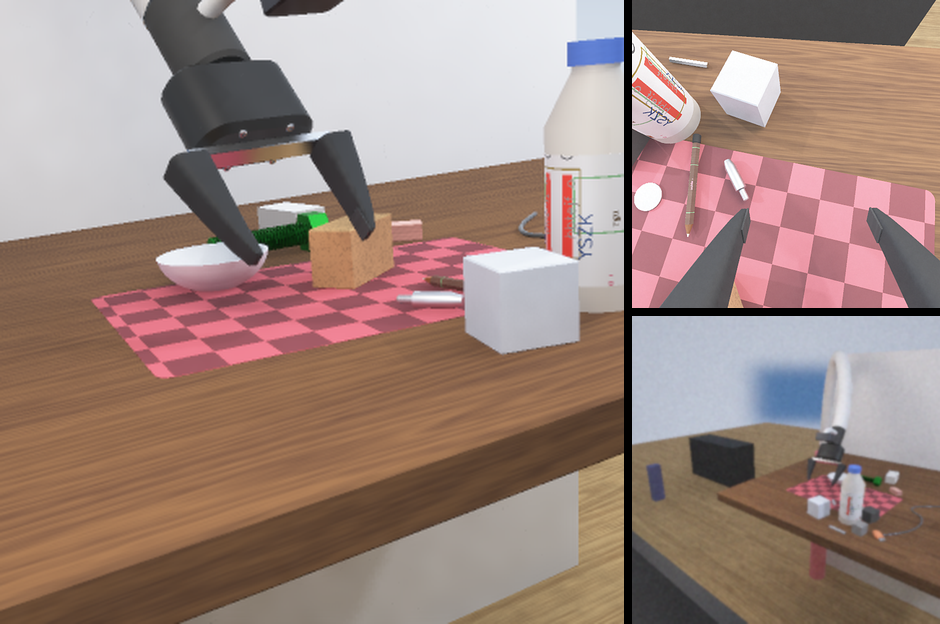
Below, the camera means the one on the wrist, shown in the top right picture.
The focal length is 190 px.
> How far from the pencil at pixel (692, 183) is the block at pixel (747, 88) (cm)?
Estimated: 9.8 cm.
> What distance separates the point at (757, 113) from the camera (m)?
Looks like 0.165 m.
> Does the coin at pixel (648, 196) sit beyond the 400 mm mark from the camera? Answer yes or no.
No
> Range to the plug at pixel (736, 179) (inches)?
6.7 in.
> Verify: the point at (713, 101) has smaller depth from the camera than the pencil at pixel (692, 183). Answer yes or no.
No
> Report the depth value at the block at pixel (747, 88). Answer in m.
The depth is 0.156 m.
